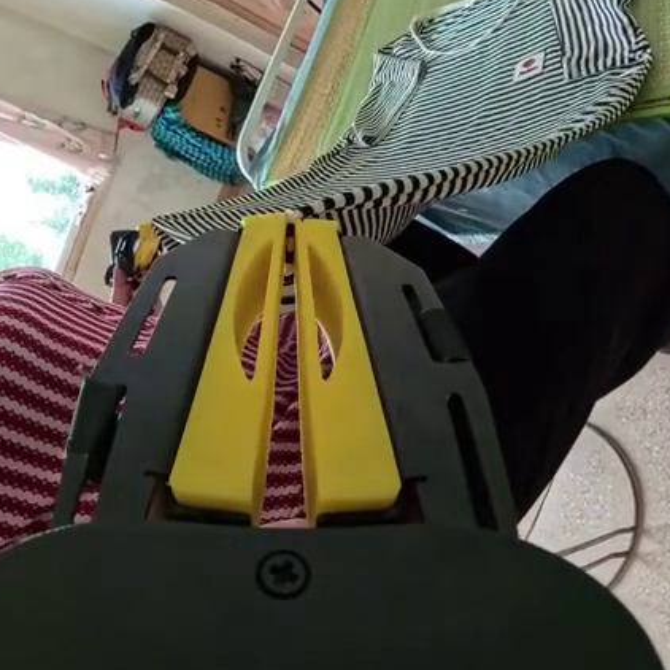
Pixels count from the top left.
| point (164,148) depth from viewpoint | 2.56 meters |
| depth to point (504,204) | 0.57 meters |
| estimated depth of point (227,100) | 2.23 meters |
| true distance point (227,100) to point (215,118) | 0.14 meters |
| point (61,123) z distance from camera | 2.23 meters |
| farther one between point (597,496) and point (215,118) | point (215,118) |
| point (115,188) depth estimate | 2.57 meters |
